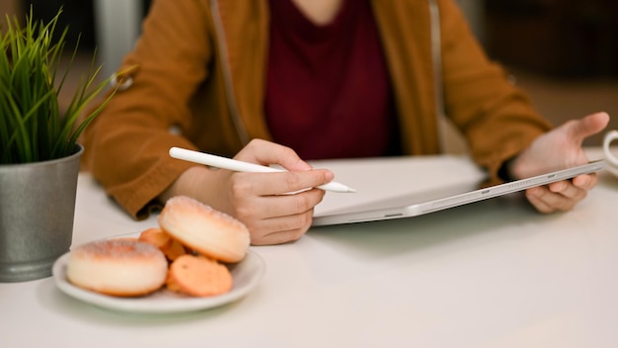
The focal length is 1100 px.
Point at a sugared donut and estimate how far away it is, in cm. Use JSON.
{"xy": [117, 267], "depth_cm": 79.9}
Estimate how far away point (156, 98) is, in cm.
126.4
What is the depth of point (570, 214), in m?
1.086
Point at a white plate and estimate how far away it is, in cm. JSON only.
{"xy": [166, 298], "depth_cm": 82.0}
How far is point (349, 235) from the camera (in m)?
0.998
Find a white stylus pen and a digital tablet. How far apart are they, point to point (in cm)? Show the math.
White stylus pen: at (241, 165), depth ≈ 94.6 cm
Digital tablet: at (434, 196), depth ≈ 100.5 cm
Difference in the image plane ≈ 17.5 cm
Depth difference = 100.5 − 94.6 = 5.9 cm
Straight-line distance = √(difference in the image plane² + depth difference²) = √(17.5² + 5.9²) = 18.5 cm
